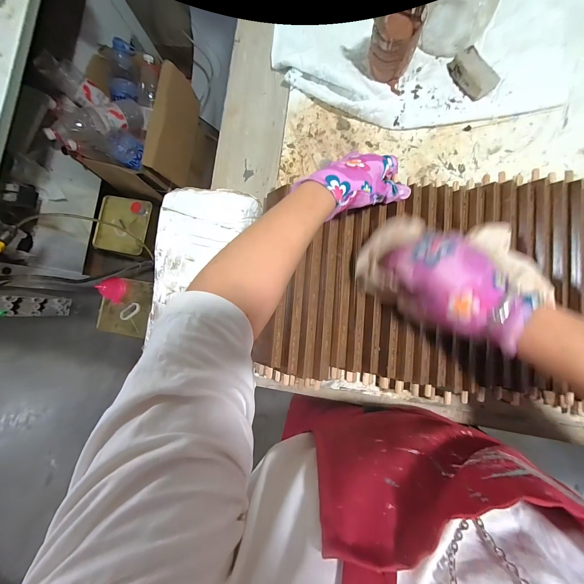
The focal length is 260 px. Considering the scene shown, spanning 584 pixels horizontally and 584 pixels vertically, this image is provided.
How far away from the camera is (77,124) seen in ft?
2.93

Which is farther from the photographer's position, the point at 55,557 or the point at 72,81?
the point at 72,81

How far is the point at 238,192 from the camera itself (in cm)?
32.5

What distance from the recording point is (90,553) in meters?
0.11

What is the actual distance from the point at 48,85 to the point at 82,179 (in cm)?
32.8

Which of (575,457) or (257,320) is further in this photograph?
(575,457)

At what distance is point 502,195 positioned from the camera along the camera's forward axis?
331 millimetres

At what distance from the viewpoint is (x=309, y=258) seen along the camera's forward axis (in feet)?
1.17

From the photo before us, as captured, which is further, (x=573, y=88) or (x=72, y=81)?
(x=72, y=81)

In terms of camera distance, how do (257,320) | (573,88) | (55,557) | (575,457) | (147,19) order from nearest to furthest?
1. (55,557)
2. (257,320)
3. (575,457)
4. (573,88)
5. (147,19)

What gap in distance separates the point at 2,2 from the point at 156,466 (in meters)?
1.01

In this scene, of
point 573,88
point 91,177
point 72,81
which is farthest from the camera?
point 91,177

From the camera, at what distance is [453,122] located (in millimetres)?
385

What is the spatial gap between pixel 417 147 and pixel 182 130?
106.1 centimetres

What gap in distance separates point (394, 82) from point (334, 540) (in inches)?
21.55

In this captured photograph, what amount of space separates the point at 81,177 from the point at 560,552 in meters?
1.49

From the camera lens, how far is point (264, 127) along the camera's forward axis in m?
0.44

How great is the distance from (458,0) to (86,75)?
1.21m

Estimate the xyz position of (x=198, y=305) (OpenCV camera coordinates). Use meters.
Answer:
(-0.065, 0.009, 0.180)

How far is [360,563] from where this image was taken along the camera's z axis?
0.13m

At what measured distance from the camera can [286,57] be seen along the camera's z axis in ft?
1.37

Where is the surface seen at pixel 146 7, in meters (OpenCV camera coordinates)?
(-0.699, -1.367, 1.243)

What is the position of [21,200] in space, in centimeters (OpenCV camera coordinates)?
(-66.5, -22.5, 63.6)
